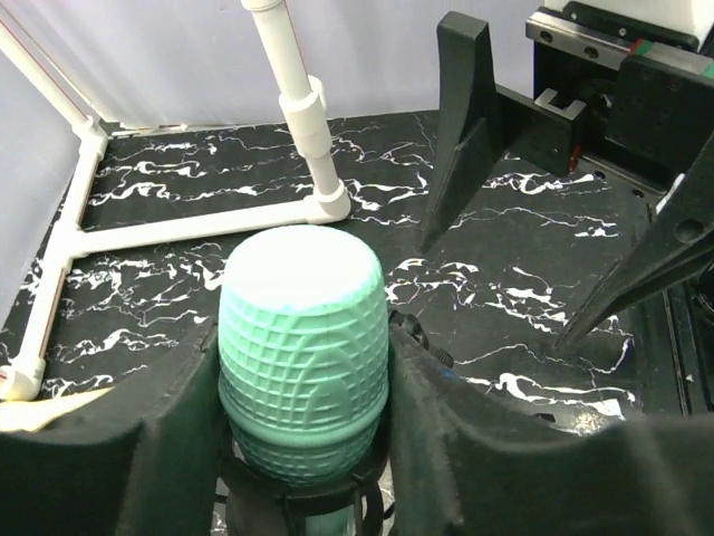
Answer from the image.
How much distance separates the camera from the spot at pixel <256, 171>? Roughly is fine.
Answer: 61 cm
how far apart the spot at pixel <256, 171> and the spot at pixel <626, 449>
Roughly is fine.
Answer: 61 cm
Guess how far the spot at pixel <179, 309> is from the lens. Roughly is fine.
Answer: 53 cm
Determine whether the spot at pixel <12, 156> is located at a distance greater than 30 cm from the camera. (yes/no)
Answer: yes
